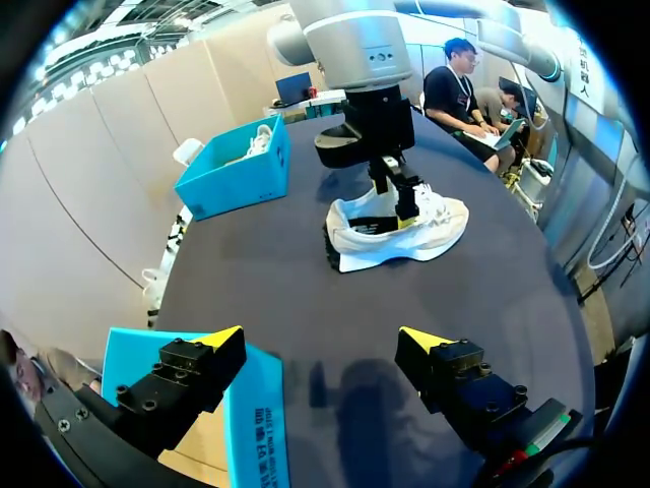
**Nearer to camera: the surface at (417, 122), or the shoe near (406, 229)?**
It looks like the shoe near (406, 229) is nearer.

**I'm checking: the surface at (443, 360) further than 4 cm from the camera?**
Yes.

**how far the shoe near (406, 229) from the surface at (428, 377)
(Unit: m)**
That's roughly 0.276 m.

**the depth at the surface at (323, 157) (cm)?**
It's roughly 22.5 cm from the lens.

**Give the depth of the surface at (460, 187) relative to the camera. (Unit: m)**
I'd say 0.464 m.

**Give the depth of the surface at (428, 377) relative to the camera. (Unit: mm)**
Looks like 70 mm.

